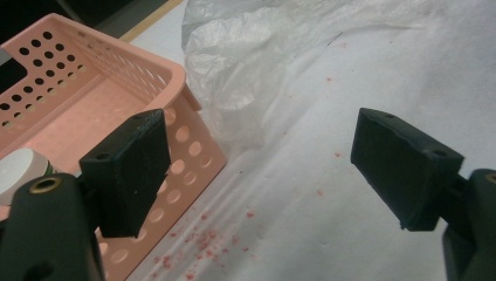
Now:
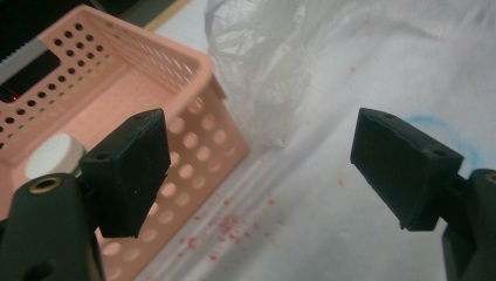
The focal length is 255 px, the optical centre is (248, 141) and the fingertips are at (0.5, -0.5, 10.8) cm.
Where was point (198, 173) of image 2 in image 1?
[172, 188]
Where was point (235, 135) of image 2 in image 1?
[212, 146]
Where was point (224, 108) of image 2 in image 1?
[198, 118]
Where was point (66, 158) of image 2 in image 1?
[27, 174]
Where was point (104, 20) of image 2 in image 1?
[76, 29]
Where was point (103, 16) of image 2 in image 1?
[74, 26]
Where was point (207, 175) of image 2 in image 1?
[182, 188]
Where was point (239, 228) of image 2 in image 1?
[216, 244]
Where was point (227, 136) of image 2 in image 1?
[203, 147]
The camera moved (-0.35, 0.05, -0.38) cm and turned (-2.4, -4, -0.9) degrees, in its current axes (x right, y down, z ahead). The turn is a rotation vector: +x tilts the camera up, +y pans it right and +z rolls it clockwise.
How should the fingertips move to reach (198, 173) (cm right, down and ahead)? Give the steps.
Same point in image 1: (172, 188)
Lens distortion: small
Corrected for the turn = (172, 188) rotated by (2.4, 4, 0.9) degrees = (191, 175)
Shift in x = 191 - 198 = -7 px, too small to triangulate
Depth ≈ 16.3 cm
Right of the camera = (x - centre x) × depth / focal length = (198 - 248) × 16.3 / 255 = -3.2 cm
Down from the camera = (y - centre y) × depth / focal length = (173 - 141) × 16.3 / 255 = 2.0 cm
Offset = (right, down, depth) - fingertips = (-3.2, 2.0, 16.3) - (0.5, -0.5, 10.8) = (-3.7, 2.5, 5.5) cm
Would the fingertips close on that exact spot? no
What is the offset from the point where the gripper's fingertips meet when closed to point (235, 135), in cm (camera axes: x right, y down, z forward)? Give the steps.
Same point in image 1: (212, 146)
Lens distortion: small
Corrected for the turn = (212, 146) rotated by (2.4, 4, 0.9) degrees = (230, 135)
Shift in x = 230 - 235 = -5 px, too small to triangulate
Depth ≈ 17.3 cm
Right of the camera = (x - centre x) × depth / focal length = (235 - 248) × 17.3 / 255 = -0.9 cm
Down from the camera = (y - centre y) × depth / focal length = (135 - 141) × 17.3 / 255 = -0.4 cm
Offset = (right, down, depth) - fingertips = (-0.9, -0.4, 17.3) - (0.5, -0.5, 10.8) = (-1.4, 0.1, 6.5) cm
Would the fingertips close on that exact spot? no
